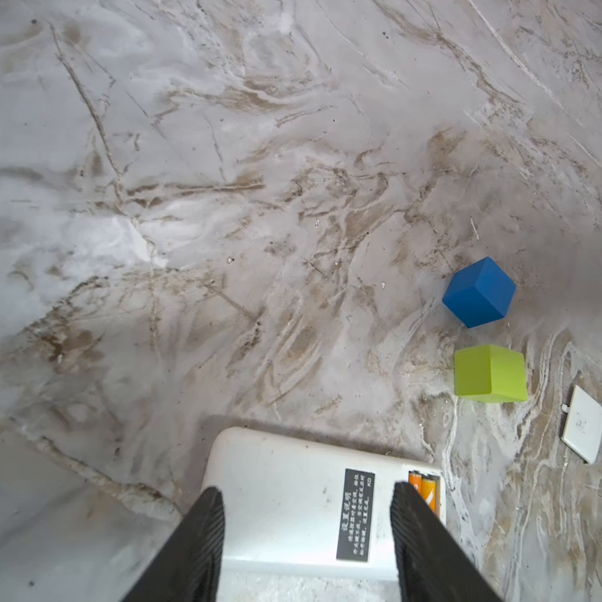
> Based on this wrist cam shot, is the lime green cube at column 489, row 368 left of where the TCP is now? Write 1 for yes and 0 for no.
0
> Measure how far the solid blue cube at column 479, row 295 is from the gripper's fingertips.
I estimate 186 millimetres.
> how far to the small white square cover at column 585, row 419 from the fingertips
Looks like 282 millimetres.
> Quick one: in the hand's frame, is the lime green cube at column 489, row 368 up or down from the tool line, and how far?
You'd move 38 millimetres down.
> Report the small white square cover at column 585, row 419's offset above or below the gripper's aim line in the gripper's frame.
Go 104 millimetres down.
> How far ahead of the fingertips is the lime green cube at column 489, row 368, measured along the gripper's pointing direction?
113 millimetres from the fingertips.
